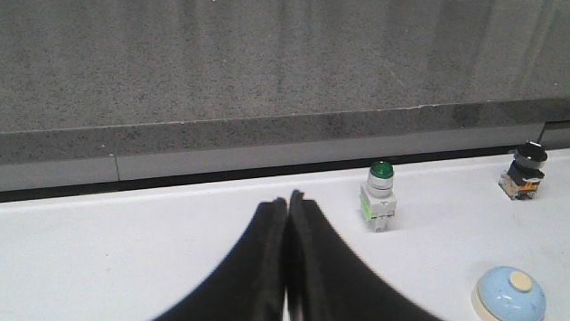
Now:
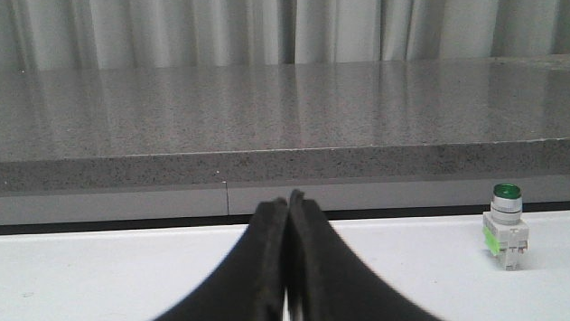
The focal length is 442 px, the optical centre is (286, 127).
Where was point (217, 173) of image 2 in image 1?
[102, 146]
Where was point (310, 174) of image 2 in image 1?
[203, 144]
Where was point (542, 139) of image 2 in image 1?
[420, 106]
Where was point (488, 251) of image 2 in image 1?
[361, 213]
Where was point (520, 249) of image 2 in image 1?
[389, 216]
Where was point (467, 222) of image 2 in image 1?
[347, 178]
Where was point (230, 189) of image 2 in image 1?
[119, 160]
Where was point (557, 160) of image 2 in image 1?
[431, 123]
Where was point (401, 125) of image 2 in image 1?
[296, 83]
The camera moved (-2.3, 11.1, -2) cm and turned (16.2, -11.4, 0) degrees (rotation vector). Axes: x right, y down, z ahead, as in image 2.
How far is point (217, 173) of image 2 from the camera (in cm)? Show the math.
In image 1: (102, 146)
Lens distortion: small
Without the rotation = (102, 146) rotated by (-16.2, 11.4, 0) degrees = (192, 271)
Disparity in y = 271 - 173 = 98 px
Pixels from centre = 271 - 127 = 144 px
Depth = (focal length * move down - pixels from centre * move ahead) / disparity = (442 * 11.1 - 144 * (-2)) / 98 = (4906.2 - (-288)) / 98 = 5194.2 / 98 = 53.0 cm
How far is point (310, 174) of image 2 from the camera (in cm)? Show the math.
In image 1: (203, 144)
Lens distortion: small
Without the rotation = (203, 144) rotated by (-16.2, 11.4, 0) degrees = (291, 273)
Disparity in y = 273 - 174 = 99 px
Pixels from centre = 273 - 127 = 146 px
Depth = (focal length * move down - pixels from centre * move ahead) / disparity = (442 * 11.1 - 146 * (-2)) / 99 = (4906.2 - (-292)) / 99 = 5198.2 / 99 = 52.5 cm
